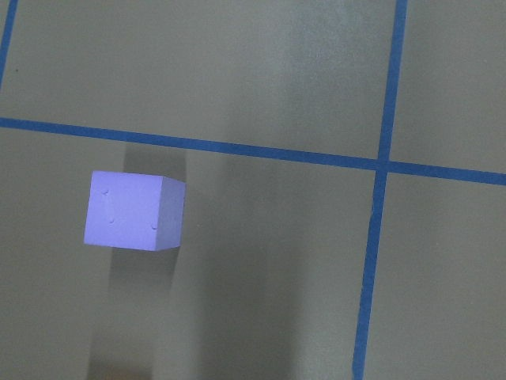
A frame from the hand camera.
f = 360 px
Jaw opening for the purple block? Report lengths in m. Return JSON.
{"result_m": 0.080}
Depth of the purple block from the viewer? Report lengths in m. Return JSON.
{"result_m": 0.296}
